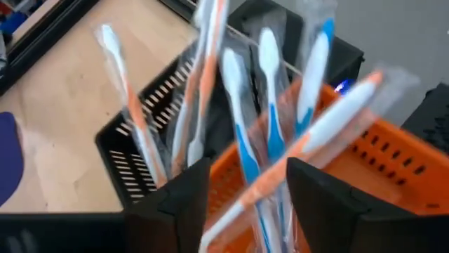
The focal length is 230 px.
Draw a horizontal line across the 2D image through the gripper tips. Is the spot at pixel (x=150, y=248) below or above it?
Below.
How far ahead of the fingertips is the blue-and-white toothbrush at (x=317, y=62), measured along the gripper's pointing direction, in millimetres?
60 millimetres.
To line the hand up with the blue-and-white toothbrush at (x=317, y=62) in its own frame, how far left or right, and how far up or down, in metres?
Right by 0.050 metres; up by 0.044 metres.
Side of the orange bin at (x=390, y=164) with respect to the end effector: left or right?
Right.
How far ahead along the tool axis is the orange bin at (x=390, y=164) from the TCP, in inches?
1.4 inches.
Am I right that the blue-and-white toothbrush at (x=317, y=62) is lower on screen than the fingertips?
No.
